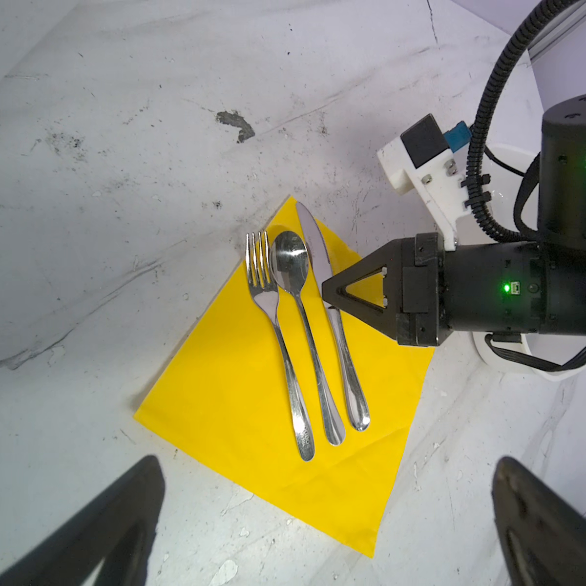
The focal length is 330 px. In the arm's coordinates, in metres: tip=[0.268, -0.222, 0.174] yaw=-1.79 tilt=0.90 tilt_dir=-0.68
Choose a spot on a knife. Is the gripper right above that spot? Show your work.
Knife: at (343, 355)
Spot straight below the gripper: (215, 435)
Error right in the image ≈ 0.100 m
Error up in the image ≈ 0.055 m
Image right, in the arm's axes = (cos(yaw), sin(yaw)) = (cos(-1.79), sin(-1.79)) = (-0.217, -0.976)
Image up, in the arm's axes = (-sin(yaw), cos(yaw)) = (0.976, -0.217)
Move = error right × image right + error up × image up = 0.100 × (-0.217, -0.976) + 0.055 × (0.976, -0.217) = (0.032, -0.110) m
Target = tip + move = (0.268, -0.222) + (0.032, -0.110) = (0.300, -0.332) m
Distance to move = √(0.032² + (-0.110)²) = 0.115 m
Lined up (within 0.02 m)? 0.115 ≥ 0.02, so no
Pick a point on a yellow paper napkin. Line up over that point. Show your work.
Yellow paper napkin: at (227, 396)
Spot straight below the gripper: (215, 435)
Error right in the image ≈ 0.006 m
Error up in the image ≈ 0.024 m
Image right, in the arm's axes = (cos(yaw), sin(yaw)) = (cos(-1.79), sin(-1.79)) = (-0.217, -0.976)
Image up, in the arm's axes = (-sin(yaw), cos(yaw)) = (0.976, -0.217)
Move = error right × image right + error up × image up = 0.006 × (-0.217, -0.976) + 0.024 × (0.976, -0.217) = (0.022, -0.011) m
Target = tip + move = (0.268, -0.222) + (0.022, -0.011) = (0.290, -0.233) m
Distance to move = √(0.022² + (-0.011)²) = 0.025 m
Lined up to begin with (within 0.02 m)? 0.025 ≥ 0.02, so no
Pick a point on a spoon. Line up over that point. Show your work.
Spoon: at (307, 325)
Spot straight below the gripper: (215, 435)
Error right in the image ≈ 0.065 m
Error up in the image ≈ 0.076 m
Image right, in the arm's axes = (cos(yaw), sin(yaw)) = (cos(-1.79), sin(-1.79)) = (-0.217, -0.976)
Image up, in the arm's axes = (-sin(yaw), cos(yaw)) = (0.976, -0.217)
Move = error right × image right + error up × image up = 0.065 × (-0.217, -0.976) + 0.076 × (0.976, -0.217) = (0.060, -0.080) m
Target = tip + move = (0.268, -0.222) + (0.060, -0.080) = (0.328, -0.302) m
Distance to move = √(0.060² + (-0.080)²) = 0.100 m
Lined up to begin with (within 0.02 m)? 0.100 ≥ 0.02, so no
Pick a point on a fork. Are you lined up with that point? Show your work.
Fork: at (277, 325)
Spot straight below the gripper: (215, 435)
Error right in the image ≈ 0.038 m
Error up in the image ≈ 0.073 m
Image right, in the arm's axes = (cos(yaw), sin(yaw)) = (cos(-1.79), sin(-1.79)) = (-0.217, -0.976)
Image up, in the arm's axes = (-sin(yaw), cos(yaw)) = (0.976, -0.217)
Move = error right × image right + error up × image up = 0.038 × (-0.217, -0.976) + 0.073 × (0.976, -0.217) = (0.063, -0.053) m
Target = tip + move = (0.268, -0.222) + (0.063, -0.053) = (0.331, -0.275) m
Distance to move = √(0.063² + (-0.053)²) = 0.082 m
Lined up (within 0.02 m)? 0.082 ≥ 0.02, so no
